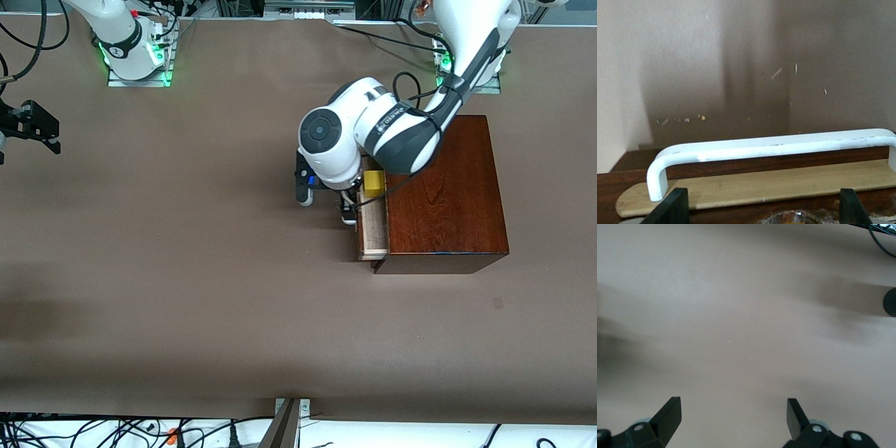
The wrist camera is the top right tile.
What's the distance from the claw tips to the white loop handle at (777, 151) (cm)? Around 3.2 cm, I'd say.
